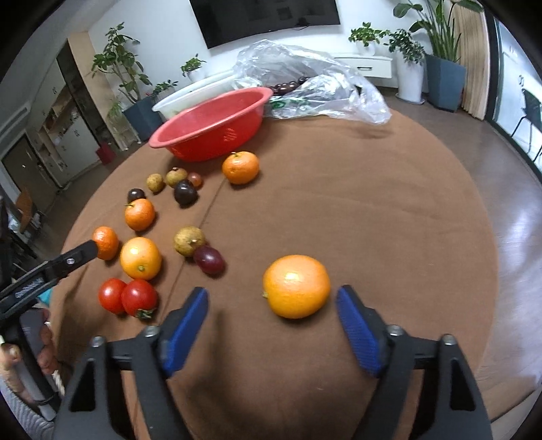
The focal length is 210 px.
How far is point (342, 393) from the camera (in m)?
0.085
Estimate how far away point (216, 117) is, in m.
0.326
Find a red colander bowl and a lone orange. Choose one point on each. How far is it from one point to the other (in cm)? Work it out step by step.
Red colander bowl: at (210, 132), depth ≈ 20.7 cm
Lone orange: at (296, 285), depth ≈ 10.2 cm
Offset across the image ≈ 16.3 cm
Depth offset = 20.7 - 10.2 = 10.5 cm
Straight-line distance = sqrt(offset across the image^2 + depth offset^2) = sqrt(16.3^2 + 10.5^2) = 19.4 cm
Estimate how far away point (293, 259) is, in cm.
11.3
